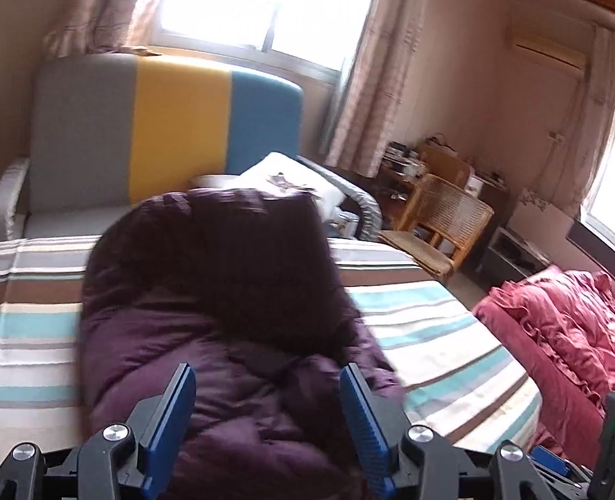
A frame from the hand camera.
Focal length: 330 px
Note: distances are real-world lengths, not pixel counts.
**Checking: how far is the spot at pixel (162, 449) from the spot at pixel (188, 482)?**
3.2 in

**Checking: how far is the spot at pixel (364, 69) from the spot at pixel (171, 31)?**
36.8 in

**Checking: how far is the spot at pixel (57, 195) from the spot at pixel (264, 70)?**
43.0 in

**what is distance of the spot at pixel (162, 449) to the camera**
2.6 in

